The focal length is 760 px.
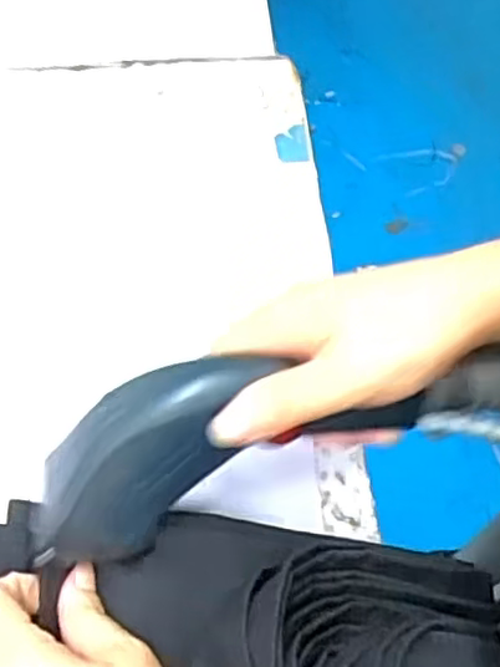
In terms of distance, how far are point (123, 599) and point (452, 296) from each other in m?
0.20

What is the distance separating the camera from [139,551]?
35.9cm

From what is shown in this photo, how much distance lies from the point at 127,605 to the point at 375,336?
165 millimetres

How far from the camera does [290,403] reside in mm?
319

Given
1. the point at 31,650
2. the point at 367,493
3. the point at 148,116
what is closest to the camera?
the point at 31,650

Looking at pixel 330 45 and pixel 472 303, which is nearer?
pixel 472 303

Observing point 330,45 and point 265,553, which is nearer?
point 265,553

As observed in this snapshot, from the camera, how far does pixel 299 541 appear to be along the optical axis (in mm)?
369

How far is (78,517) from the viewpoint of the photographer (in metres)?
0.34

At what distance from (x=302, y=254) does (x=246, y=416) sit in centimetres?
24.6

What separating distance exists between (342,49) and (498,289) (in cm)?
166.5

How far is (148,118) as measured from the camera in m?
0.52

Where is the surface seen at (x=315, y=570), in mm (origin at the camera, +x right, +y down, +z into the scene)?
(28, 101, 343)

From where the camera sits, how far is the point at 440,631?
0.32 meters

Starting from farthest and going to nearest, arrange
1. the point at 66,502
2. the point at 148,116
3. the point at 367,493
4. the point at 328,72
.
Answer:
1. the point at 328,72
2. the point at 148,116
3. the point at 367,493
4. the point at 66,502

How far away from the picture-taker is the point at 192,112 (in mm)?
522

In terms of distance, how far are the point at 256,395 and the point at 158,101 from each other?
0.918 ft

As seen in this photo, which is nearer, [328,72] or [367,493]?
[367,493]

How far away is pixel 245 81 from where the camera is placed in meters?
0.53

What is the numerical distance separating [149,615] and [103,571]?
0.03 m

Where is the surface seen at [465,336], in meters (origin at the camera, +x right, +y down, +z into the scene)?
(0.088, 0.001, 0.320)

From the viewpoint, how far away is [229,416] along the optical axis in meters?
0.32

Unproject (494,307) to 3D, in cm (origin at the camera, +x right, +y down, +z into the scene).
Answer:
(10.0, -1.1, 32.1)
